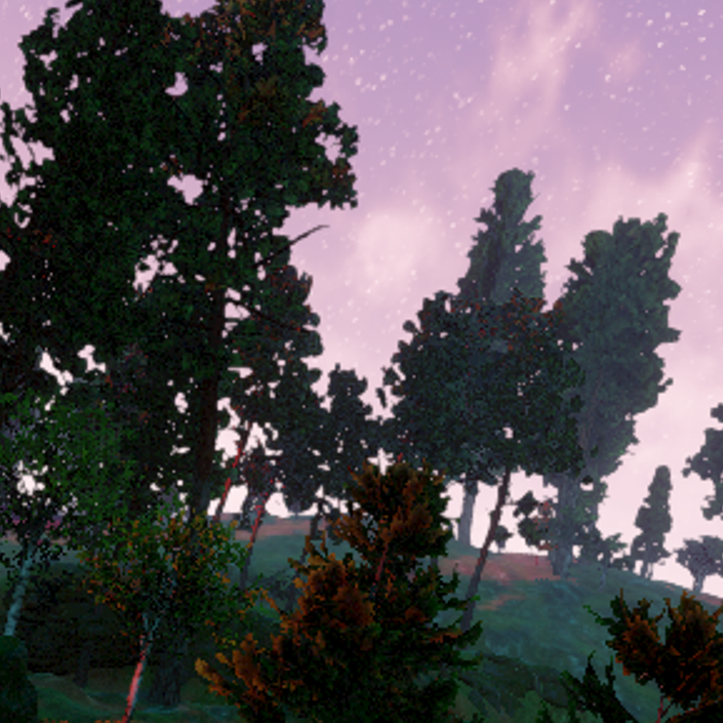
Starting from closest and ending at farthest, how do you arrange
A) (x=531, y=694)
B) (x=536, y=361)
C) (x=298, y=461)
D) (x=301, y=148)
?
(x=301, y=148), (x=531, y=694), (x=298, y=461), (x=536, y=361)

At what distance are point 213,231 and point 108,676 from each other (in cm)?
3170

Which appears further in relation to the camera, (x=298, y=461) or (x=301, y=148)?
(x=298, y=461)

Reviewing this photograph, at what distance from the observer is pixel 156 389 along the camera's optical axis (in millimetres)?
54234

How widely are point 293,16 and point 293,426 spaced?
97.5 ft

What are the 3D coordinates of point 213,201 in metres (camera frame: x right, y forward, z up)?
(-10.45, 56.34, 10.72)

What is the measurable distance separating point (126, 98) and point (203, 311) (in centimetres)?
1694

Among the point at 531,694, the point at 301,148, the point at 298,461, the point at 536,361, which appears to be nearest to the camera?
the point at 301,148

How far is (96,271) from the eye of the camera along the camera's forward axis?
41.2m

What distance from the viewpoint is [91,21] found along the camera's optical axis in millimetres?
46400

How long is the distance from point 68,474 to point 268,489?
1412 inches

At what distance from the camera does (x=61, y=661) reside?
51828 millimetres

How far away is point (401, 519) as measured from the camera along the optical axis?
23406mm

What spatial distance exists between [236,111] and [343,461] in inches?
1375

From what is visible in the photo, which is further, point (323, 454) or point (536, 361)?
point (536, 361)

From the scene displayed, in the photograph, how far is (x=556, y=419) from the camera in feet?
265

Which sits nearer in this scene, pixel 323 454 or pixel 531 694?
pixel 531 694

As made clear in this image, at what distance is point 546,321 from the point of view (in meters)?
84.8

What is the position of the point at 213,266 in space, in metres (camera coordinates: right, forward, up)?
(-8.69, 46.55, 5.30)

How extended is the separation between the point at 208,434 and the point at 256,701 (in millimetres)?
27857

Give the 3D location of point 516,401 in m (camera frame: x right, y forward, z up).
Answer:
(13.89, 79.79, -4.26)

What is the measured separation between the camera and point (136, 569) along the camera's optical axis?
35068 mm

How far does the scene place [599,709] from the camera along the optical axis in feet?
38.2
